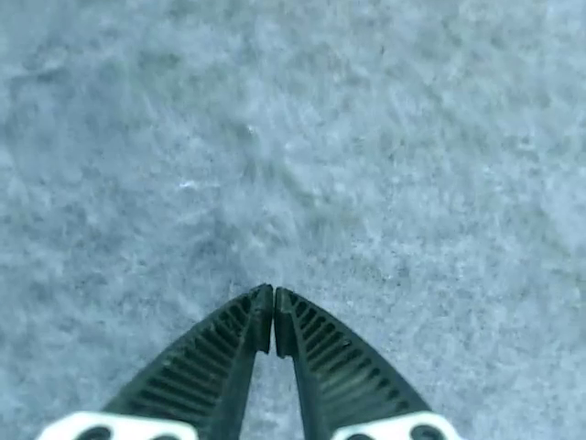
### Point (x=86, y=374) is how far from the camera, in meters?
Roughly 0.129 m.

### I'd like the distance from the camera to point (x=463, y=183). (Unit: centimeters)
Roughly 14.6 cm.

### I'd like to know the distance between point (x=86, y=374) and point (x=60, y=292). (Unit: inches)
Roughly 1.1 in.

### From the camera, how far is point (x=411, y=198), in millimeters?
Roughly 144 mm.

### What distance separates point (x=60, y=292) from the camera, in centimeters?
Roughly 13.3 cm.

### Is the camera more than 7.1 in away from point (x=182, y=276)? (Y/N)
N.

